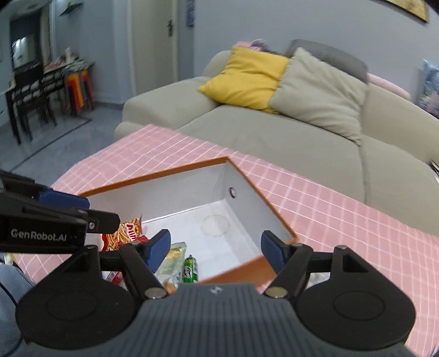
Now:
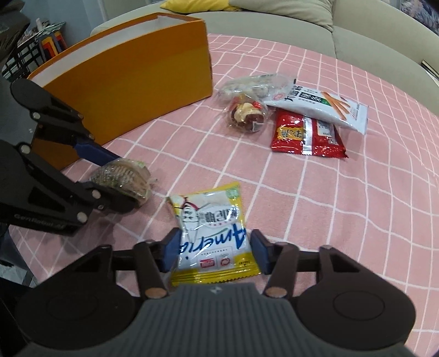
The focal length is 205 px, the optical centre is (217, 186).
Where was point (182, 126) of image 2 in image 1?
hidden
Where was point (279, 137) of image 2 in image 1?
hidden
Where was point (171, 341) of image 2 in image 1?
on the gripper
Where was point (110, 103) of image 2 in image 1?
hidden
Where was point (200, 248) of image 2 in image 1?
out of view
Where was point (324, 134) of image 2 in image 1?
hidden
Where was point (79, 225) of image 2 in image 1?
on the gripper
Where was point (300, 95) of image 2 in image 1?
hidden
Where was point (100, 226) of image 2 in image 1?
out of view
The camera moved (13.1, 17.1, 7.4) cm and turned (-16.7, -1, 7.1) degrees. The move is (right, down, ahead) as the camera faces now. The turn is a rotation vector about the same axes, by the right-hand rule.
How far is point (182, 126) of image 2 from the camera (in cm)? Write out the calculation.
Same point in image 1: hidden, so can't triangulate
Depth by eye ≈ 24.2 cm
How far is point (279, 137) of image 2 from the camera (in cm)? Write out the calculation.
Same point in image 1: hidden, so can't triangulate
Depth by eye ≈ 20.9 cm
